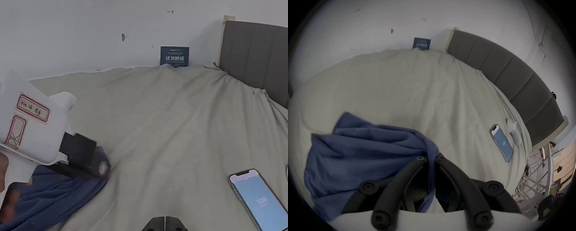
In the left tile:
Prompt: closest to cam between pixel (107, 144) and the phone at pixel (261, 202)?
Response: Pretty sure it's the phone at pixel (261, 202).

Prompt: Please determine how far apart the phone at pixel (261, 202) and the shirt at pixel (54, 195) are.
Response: It comes to 355 mm.

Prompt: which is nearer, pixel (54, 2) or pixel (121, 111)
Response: Pretty sure it's pixel (121, 111).

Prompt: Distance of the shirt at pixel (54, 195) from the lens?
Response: Maybe 272 mm.

